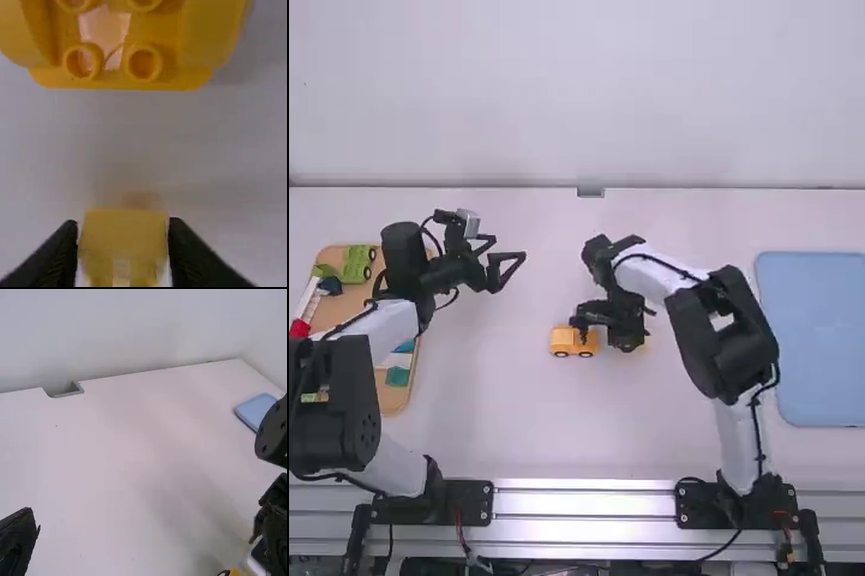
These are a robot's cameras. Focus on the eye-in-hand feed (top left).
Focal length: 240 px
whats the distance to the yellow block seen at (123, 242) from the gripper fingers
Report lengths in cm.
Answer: roughly 1.0 cm
